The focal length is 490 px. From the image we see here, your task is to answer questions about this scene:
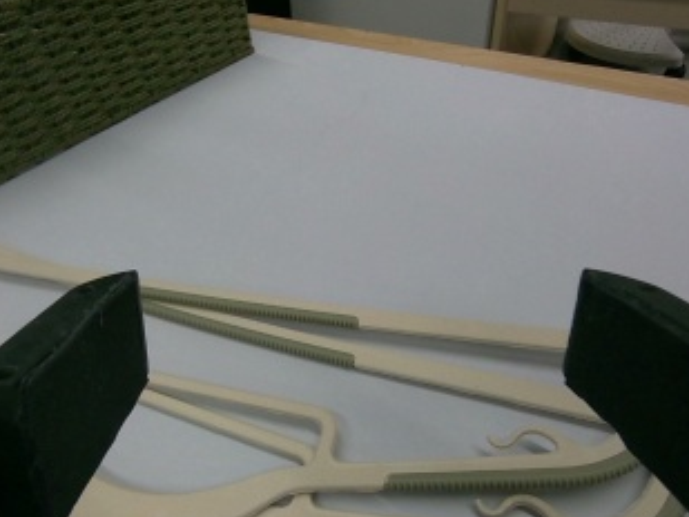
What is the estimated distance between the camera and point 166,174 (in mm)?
367

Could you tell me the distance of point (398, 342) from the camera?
0.24 metres

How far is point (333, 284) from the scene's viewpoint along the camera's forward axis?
0.27 m

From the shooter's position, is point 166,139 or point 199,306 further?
point 166,139

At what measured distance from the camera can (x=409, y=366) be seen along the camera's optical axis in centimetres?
22.7

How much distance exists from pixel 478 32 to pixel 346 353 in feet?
4.86

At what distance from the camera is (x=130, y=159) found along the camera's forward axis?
0.39 meters

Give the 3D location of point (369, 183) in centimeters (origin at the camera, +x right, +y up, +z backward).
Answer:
(1.6, 5.2, -34.0)

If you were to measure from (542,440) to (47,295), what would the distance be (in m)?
0.27

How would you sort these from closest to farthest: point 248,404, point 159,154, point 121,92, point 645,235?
point 248,404, point 645,235, point 159,154, point 121,92

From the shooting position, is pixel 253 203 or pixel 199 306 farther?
pixel 253 203

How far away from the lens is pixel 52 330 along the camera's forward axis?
6.8 cm

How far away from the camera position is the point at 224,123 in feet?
1.38

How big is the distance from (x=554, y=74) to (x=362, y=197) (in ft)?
0.92

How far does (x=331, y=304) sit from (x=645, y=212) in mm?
196

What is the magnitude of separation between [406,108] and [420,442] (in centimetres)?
29.5

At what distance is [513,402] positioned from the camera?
0.21m

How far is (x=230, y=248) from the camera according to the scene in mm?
298

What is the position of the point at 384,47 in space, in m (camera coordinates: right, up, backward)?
(0.046, 0.244, -0.565)

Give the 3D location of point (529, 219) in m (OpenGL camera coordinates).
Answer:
(0.111, 0.023, -0.301)

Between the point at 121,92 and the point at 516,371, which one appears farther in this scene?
the point at 121,92

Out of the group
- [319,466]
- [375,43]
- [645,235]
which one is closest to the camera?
[319,466]

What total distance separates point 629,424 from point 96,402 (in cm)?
8.8
